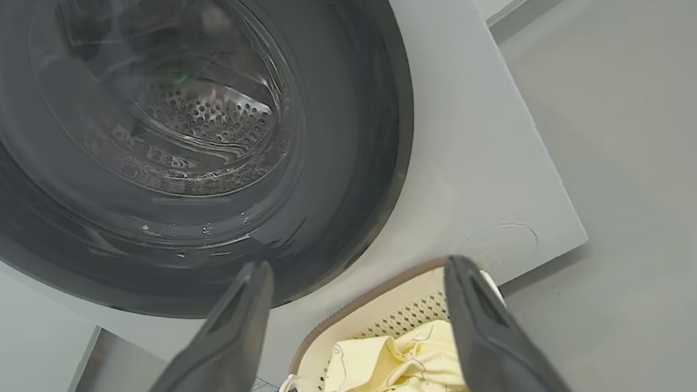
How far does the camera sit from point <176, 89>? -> 452 mm
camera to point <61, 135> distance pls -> 449 mm
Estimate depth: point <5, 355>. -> 1063 mm
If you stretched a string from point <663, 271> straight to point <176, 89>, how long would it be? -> 578 mm
